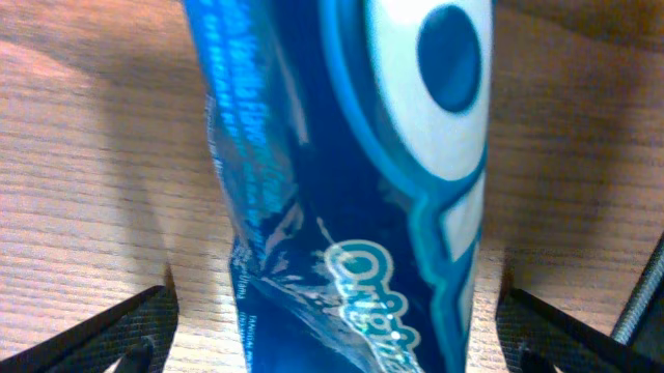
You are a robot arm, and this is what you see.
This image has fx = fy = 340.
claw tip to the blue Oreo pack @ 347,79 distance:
7.4 centimetres
